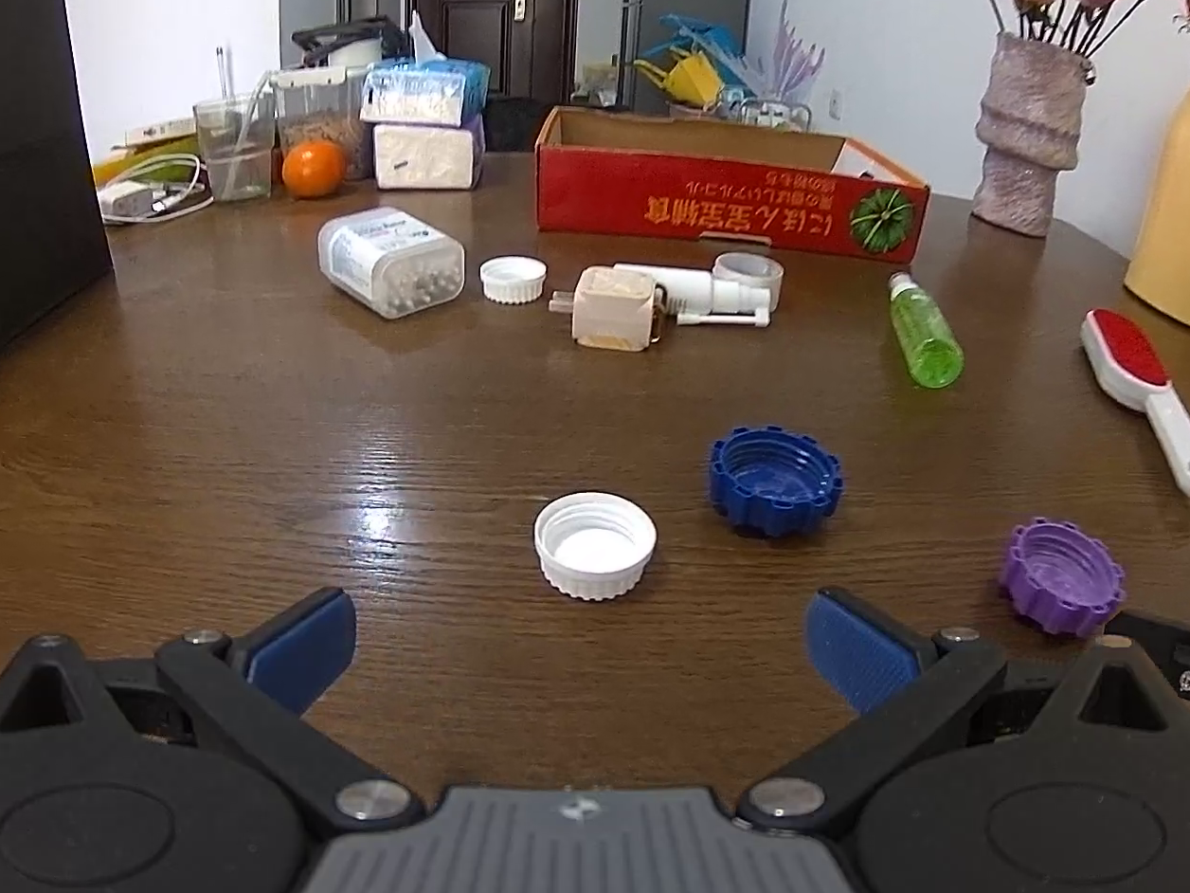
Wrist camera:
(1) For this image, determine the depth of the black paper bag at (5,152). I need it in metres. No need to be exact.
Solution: 0.34m
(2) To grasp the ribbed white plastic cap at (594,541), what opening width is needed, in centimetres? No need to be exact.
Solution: 4cm
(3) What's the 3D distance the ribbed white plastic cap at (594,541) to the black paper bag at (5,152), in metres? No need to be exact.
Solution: 0.47m
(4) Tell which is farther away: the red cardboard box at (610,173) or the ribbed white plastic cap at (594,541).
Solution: the red cardboard box
